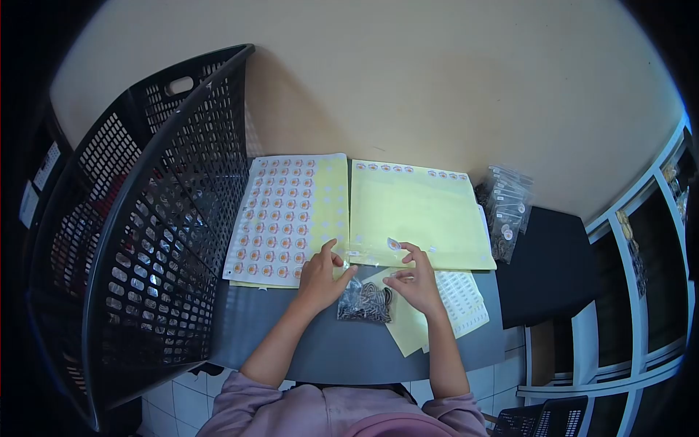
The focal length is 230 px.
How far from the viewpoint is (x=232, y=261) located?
15.12 inches

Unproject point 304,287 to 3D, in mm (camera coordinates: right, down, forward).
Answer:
(-90, 90, 339)

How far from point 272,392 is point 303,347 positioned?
9.7cm

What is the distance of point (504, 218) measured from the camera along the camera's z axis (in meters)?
0.53

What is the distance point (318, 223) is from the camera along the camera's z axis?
0.46 metres

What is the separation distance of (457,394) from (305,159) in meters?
0.61

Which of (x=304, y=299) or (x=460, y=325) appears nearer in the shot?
(x=304, y=299)

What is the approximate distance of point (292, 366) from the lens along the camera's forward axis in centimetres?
30.8

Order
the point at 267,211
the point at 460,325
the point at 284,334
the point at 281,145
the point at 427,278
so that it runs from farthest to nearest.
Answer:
the point at 281,145 → the point at 267,211 → the point at 460,325 → the point at 427,278 → the point at 284,334

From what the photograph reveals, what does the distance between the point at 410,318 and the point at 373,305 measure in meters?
0.08

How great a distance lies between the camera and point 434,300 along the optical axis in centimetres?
31.9

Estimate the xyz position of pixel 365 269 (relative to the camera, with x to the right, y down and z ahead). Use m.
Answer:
(0.007, 0.074, 0.414)

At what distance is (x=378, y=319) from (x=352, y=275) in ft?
0.30

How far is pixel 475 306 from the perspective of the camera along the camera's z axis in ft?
1.33

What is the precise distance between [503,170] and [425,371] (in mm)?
557

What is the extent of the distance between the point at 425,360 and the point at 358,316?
0.15m

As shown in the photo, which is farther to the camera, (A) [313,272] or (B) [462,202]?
(B) [462,202]

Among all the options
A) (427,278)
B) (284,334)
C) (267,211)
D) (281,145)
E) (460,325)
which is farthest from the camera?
(281,145)

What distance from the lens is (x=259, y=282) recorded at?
0.38 m

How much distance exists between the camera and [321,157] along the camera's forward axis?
1.769 feet

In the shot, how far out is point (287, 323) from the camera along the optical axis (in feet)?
0.98

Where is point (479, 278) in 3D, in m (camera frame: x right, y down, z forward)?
(0.261, 0.106, 0.440)
